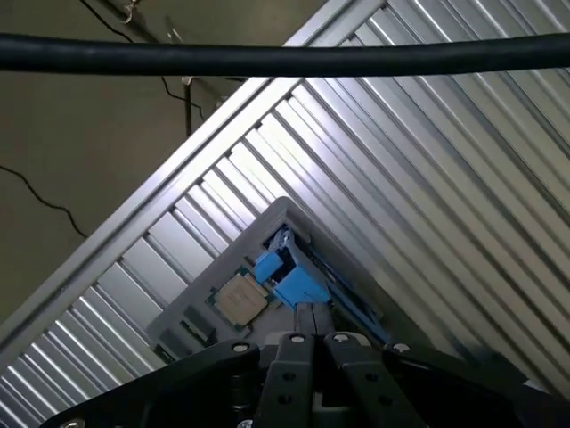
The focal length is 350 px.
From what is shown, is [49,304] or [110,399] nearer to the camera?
[110,399]

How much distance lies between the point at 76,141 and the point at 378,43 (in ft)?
3.91

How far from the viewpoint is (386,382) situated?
0.272 ft

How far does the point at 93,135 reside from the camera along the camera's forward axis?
1.19 metres

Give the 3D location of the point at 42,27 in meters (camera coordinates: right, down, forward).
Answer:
(-0.820, -0.644, 1.173)

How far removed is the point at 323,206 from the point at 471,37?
20.9 cm

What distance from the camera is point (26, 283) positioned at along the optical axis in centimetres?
127.0

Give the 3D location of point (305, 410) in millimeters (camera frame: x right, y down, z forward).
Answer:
(4, 40, 72)

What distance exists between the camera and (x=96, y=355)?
376 millimetres

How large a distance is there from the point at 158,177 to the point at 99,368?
220 millimetres

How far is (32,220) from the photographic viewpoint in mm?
1240

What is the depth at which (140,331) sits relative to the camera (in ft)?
1.21

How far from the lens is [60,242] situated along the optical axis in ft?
4.07

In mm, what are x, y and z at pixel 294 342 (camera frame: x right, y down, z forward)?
(3, 39, 110)

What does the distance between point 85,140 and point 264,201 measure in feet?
3.63

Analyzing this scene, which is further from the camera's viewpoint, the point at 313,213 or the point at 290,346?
the point at 313,213

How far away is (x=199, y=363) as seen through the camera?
0.311 ft

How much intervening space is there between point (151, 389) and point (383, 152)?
30.2 centimetres

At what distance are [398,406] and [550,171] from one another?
35.6 cm

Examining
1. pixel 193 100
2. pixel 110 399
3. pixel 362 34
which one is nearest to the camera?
pixel 110 399

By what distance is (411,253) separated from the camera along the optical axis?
34.7 cm

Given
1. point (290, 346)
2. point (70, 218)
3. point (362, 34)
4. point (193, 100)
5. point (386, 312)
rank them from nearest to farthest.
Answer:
1. point (290, 346)
2. point (362, 34)
3. point (386, 312)
4. point (193, 100)
5. point (70, 218)

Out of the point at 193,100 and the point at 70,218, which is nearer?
the point at 193,100
